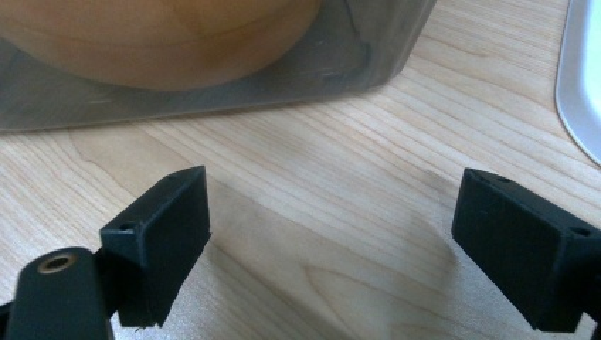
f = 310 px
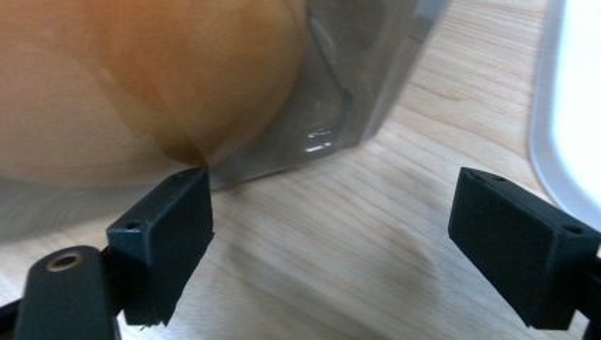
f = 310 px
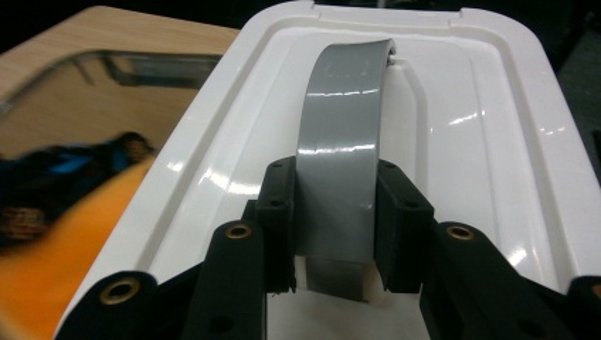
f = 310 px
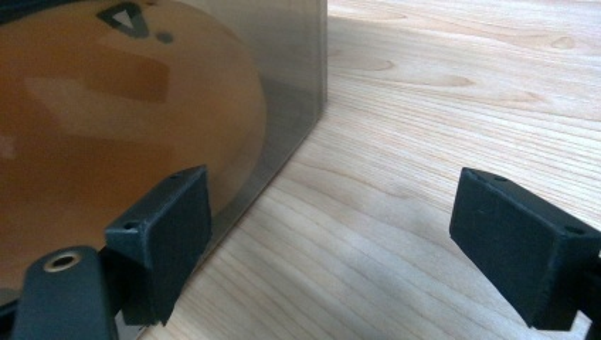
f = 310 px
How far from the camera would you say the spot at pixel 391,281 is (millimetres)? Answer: 124
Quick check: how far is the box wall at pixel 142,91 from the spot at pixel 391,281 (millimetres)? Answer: 113
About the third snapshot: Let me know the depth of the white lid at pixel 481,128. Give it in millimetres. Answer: 166
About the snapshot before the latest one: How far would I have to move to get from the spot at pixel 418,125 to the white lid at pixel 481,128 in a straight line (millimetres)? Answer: 33
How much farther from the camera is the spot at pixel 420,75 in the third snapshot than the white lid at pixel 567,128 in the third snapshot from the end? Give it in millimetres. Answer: 71
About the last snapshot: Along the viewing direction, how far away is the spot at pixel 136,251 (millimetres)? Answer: 61
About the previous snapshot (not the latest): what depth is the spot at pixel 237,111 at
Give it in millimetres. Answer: 181
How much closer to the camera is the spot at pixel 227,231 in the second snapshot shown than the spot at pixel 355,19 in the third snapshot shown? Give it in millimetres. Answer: 108
